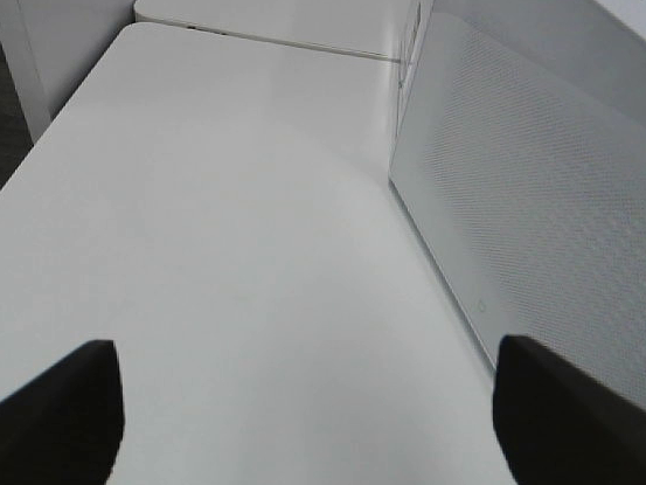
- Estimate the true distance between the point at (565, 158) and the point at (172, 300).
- 28.9 cm
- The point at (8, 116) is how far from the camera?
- 156.5 cm
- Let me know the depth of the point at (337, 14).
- 75.2 cm
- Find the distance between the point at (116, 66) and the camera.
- 63.5 cm
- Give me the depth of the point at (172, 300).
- 43.8 cm
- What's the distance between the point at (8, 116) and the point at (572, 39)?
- 162.7 cm
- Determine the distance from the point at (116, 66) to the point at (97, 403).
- 60.5 cm
